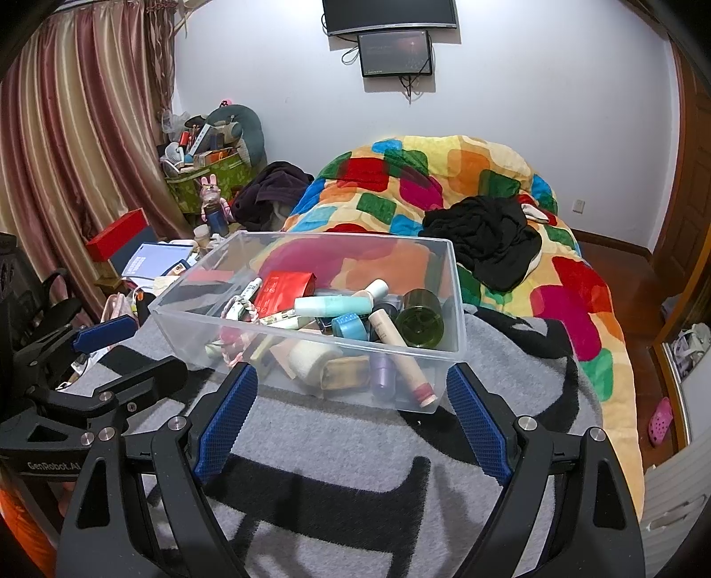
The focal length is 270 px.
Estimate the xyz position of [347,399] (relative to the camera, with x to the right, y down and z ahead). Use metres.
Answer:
(-0.001, 0.080, 0.200)

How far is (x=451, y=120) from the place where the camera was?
128.9 cm

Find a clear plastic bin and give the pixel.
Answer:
(453, 311)

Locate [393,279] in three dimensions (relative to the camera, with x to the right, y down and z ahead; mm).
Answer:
(49, -17, 305)

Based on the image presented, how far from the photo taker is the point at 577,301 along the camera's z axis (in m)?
0.405

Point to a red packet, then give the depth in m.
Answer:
(284, 289), 0.297 m

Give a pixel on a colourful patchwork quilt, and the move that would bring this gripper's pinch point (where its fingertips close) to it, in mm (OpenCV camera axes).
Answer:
(444, 177), offset (290, -396, 618)

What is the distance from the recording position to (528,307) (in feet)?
1.431

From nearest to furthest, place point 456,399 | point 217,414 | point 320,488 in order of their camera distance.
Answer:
point 217,414 < point 456,399 < point 320,488

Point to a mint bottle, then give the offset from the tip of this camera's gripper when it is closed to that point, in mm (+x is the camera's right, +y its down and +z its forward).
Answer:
(330, 305), offset (-18, -27, 117)

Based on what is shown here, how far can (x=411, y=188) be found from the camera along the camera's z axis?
74.0 cm

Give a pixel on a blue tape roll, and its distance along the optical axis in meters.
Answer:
(348, 325), 0.221 meters

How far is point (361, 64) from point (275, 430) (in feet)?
5.523

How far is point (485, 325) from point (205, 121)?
2.117 meters

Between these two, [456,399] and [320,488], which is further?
[320,488]

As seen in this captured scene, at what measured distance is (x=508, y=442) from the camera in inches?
2.36

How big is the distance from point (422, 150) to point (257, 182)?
0.643m

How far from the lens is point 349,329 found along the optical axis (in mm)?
220

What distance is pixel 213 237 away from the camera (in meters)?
1.011

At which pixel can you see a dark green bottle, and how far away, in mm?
(419, 318), 203 mm

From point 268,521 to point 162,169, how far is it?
2.159 meters

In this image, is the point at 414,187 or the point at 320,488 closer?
the point at 320,488

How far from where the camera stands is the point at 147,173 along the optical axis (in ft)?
4.308
